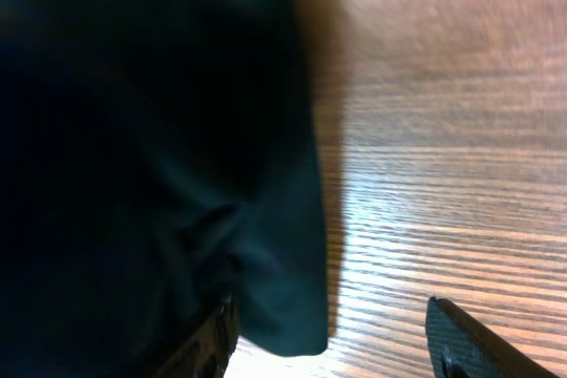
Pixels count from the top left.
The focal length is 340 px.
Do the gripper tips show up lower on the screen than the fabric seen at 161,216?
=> Yes.
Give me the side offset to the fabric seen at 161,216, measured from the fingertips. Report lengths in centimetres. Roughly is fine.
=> Left: 9 cm.
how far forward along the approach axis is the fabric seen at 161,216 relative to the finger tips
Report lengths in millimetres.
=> About 86 mm.
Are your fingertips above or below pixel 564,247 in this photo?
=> Below.
